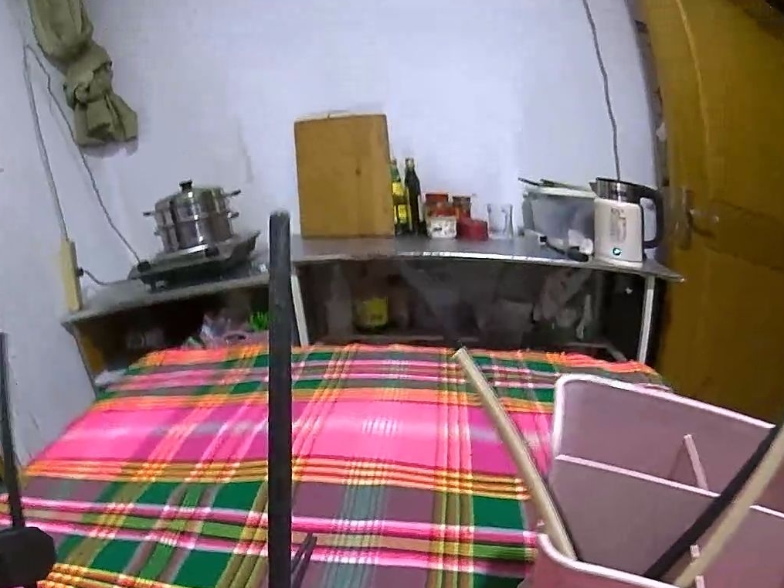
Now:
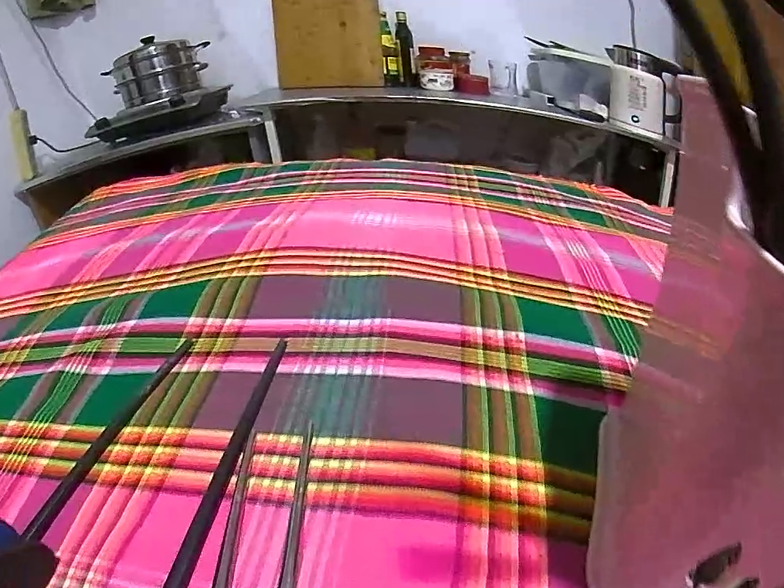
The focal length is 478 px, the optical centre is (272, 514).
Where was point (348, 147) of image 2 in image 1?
[362, 299]
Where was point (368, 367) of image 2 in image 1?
[368, 558]
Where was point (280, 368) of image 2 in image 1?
[313, 557]
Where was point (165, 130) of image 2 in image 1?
[200, 279]
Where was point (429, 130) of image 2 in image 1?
[433, 278]
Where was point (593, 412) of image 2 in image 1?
[513, 580]
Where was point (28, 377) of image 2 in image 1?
[128, 541]
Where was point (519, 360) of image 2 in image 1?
[467, 547]
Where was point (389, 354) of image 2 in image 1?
[382, 548]
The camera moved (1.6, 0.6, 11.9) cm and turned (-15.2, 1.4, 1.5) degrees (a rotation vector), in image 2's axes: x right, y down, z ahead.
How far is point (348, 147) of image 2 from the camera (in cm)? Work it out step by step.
In image 1: (362, 299)
Lens distortion: too large to triangulate
Estimated depth ≈ 107.3 cm
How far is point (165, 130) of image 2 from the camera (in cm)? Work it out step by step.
In image 1: (200, 279)
Lens distortion: too large to triangulate
Estimated depth ≈ 88.4 cm
